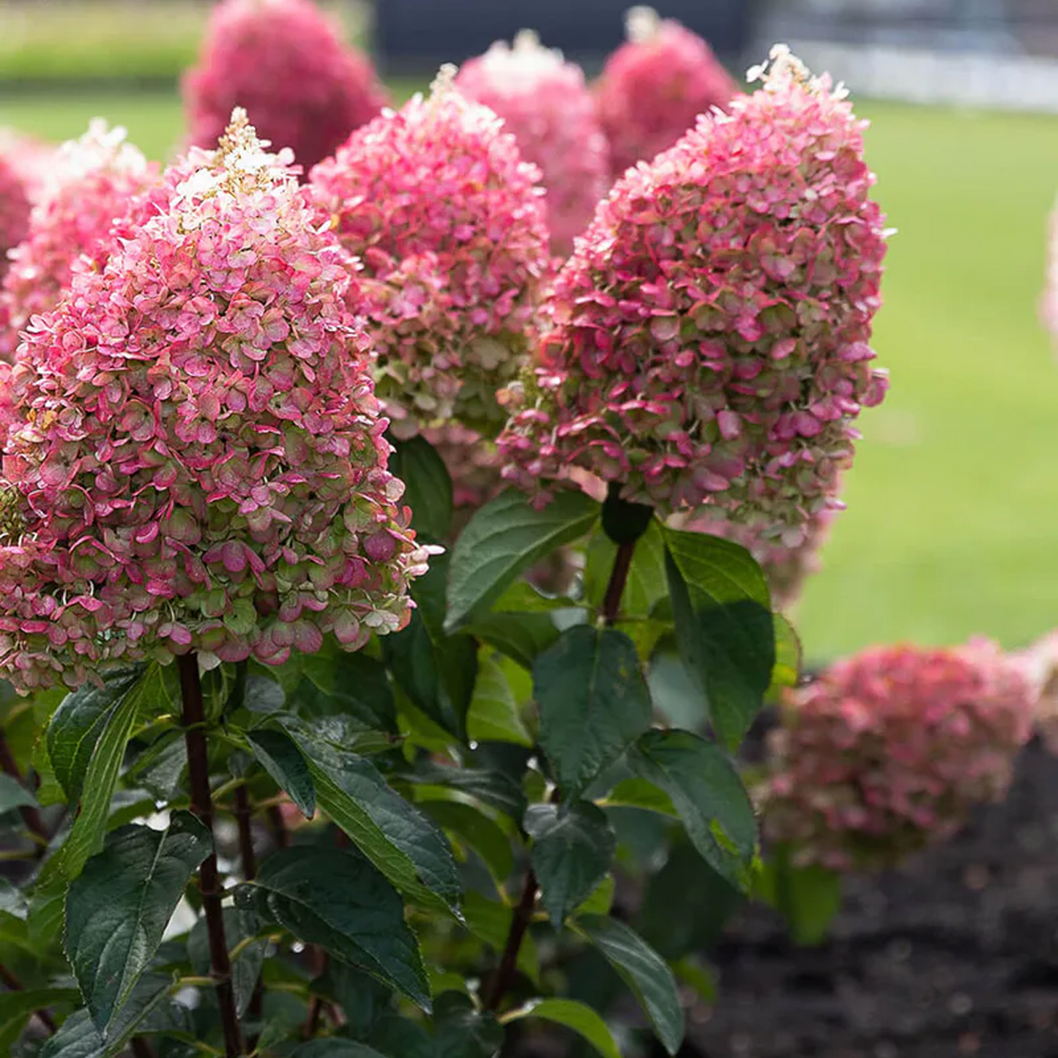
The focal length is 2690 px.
Q: Not the length, the width: how wide is the hydrangea floret at column 720, row 321? Round it. Say it as you would aloud.
A: thirteen centimetres
